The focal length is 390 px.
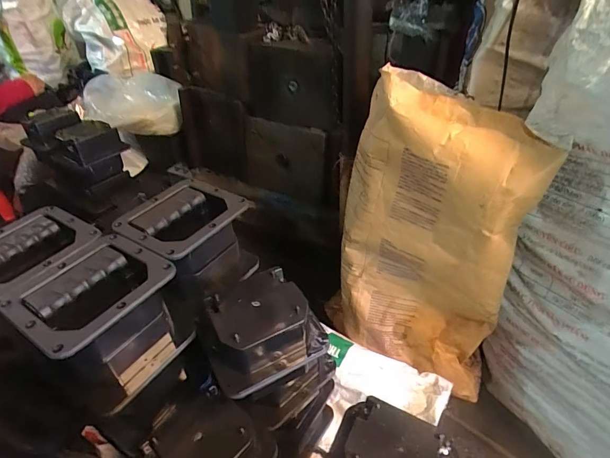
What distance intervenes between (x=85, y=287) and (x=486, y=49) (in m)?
0.817

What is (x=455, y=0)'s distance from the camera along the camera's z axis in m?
1.038

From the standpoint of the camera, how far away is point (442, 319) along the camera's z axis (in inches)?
32.78

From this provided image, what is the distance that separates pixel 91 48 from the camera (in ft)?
7.356

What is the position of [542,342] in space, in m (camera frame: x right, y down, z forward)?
(0.447, 0.214, 0.729)

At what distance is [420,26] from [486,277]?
0.761 m

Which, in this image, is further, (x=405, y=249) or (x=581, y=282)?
(x=405, y=249)

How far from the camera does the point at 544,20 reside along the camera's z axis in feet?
2.402

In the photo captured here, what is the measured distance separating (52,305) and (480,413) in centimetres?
90.0

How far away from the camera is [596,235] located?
58.4 centimetres

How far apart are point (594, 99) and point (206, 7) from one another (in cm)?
185.7

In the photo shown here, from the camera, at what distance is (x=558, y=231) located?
2.103ft

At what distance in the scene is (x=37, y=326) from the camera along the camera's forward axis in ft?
1.309

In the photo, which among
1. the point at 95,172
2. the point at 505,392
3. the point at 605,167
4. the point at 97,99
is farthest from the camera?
the point at 97,99

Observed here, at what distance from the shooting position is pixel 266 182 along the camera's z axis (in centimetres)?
155.9

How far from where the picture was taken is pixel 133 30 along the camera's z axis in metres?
2.398

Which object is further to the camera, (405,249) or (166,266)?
(405,249)

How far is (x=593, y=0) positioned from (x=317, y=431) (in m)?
0.841

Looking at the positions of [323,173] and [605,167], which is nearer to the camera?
[605,167]

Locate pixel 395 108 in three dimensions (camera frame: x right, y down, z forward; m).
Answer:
(0.156, -0.208, 0.671)

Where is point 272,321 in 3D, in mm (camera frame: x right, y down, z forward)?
(-43, 122, 514)

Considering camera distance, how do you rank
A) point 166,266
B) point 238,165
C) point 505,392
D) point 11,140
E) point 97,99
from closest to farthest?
point 166,266 < point 505,392 < point 11,140 < point 238,165 < point 97,99

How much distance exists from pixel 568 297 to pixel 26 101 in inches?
72.26
